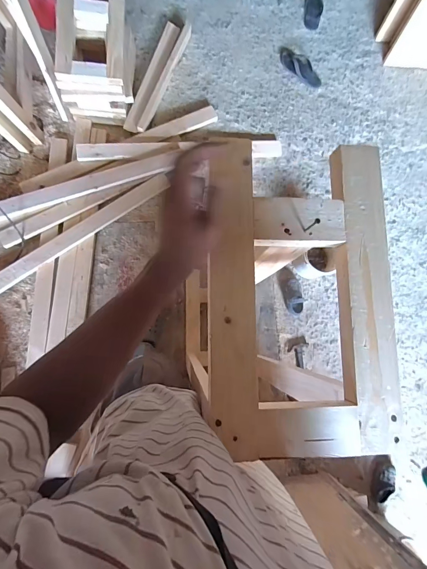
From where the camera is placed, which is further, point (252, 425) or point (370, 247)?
point (370, 247)

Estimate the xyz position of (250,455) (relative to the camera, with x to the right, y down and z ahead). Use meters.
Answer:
(0.047, 0.217, 0.397)

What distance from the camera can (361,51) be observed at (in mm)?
1692

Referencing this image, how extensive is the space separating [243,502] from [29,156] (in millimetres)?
1613

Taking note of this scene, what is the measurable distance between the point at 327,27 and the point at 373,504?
7.978 feet

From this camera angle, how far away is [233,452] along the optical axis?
39.3 cm

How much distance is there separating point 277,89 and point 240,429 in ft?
5.73

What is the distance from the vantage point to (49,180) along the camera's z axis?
1345 millimetres

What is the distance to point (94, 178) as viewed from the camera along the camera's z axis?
1.37m

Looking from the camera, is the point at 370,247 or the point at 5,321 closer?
the point at 370,247

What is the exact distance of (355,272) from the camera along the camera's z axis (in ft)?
1.45

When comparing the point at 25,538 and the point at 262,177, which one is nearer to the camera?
the point at 25,538

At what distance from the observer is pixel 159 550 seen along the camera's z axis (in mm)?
163

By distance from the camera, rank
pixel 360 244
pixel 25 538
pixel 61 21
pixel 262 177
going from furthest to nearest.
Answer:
pixel 262 177, pixel 61 21, pixel 360 244, pixel 25 538

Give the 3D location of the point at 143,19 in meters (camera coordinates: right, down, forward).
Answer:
(-0.353, -1.330, 1.560)

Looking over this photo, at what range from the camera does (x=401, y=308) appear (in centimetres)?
158.8

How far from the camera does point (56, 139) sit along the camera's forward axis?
4.695 feet

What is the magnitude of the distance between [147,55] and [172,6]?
0.31 m

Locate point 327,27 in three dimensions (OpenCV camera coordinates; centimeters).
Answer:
(62.2, -140.8, 170.0)

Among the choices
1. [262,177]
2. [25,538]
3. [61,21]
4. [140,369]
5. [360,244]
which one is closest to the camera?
[25,538]

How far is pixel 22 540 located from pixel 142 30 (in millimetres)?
1996

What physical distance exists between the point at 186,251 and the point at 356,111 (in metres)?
1.75

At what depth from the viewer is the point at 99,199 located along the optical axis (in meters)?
1.39
